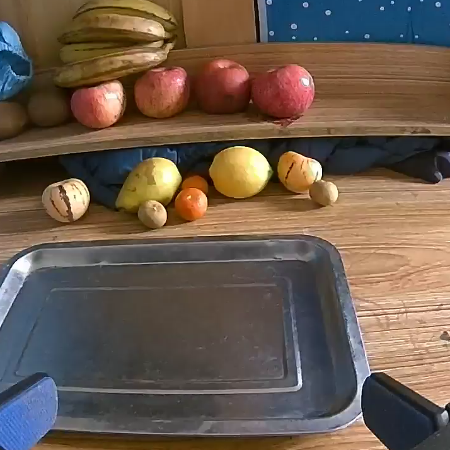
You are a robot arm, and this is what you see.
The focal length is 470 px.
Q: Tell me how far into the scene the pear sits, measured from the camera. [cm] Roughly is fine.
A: 47
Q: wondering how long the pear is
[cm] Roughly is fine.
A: 7
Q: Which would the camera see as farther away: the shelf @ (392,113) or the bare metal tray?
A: shelf
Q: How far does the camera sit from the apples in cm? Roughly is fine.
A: 50
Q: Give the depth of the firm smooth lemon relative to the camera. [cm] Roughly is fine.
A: 47
